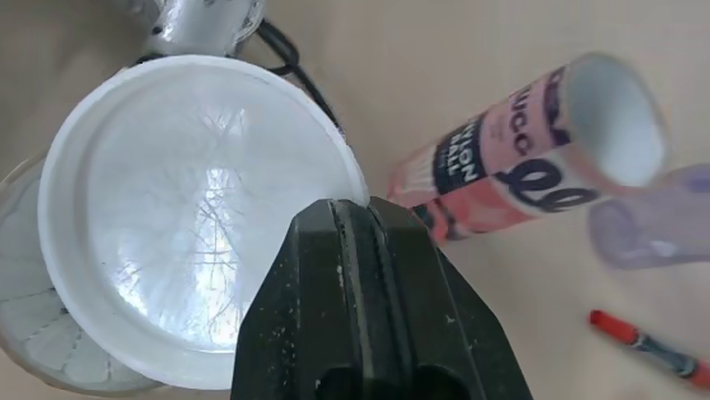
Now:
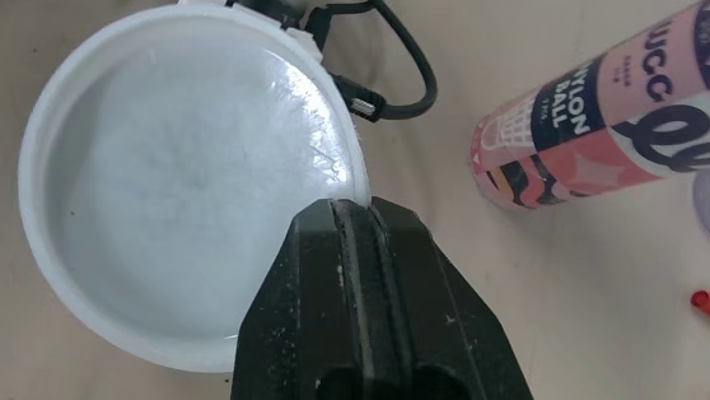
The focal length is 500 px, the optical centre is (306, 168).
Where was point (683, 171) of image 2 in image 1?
[552, 212]
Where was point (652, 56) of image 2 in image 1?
[517, 117]
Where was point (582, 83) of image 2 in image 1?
[470, 136]
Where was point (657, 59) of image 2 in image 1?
[520, 120]
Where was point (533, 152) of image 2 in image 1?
[436, 195]
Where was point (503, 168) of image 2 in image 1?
[415, 209]
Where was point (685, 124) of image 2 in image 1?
[544, 174]
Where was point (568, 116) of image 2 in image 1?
[459, 165]
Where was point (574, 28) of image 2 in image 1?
[478, 80]
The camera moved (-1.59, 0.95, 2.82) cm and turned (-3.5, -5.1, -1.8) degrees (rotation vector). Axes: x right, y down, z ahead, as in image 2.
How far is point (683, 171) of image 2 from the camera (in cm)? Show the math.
Same point in image 1: (552, 212)
Lens distortion: too large to triangulate
Estimated depth: about 20.3 cm
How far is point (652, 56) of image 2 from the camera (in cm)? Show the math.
Same point in image 1: (517, 117)
Lens distortion: small
Without the rotation = (517, 117) rotated by (3.5, 5.1, 1.8) degrees = (576, 91)
Shift in x = 576 - 652 = -76 px
Pixels from centre = 576 - 306 = 270 px
Depth = (focal length * move right - pixels from centre * move ahead) / shift = (500 * (-1.59) - 270 * 2.82) / (-76) = (-795 - 761.4) / (-76) = -1556.4 / (-76) = 20.5 cm
